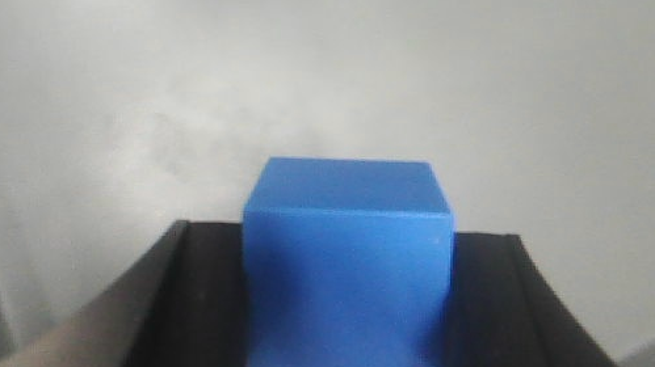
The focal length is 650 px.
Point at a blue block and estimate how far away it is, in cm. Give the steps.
Pixel: (348, 240)
Edge pixels: (247, 275), (447, 282)
Size in pixels = √((447 − 247)² + (282 − 275)²) = 200 px
Physical size ≈ 3.2 cm
Distance from the camera = focal length × physical size / size in pixels = 650 × 3.2 / 200 = 10.4 cm
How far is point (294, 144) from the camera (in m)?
0.243
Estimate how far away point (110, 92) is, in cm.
23.4
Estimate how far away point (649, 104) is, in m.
0.277
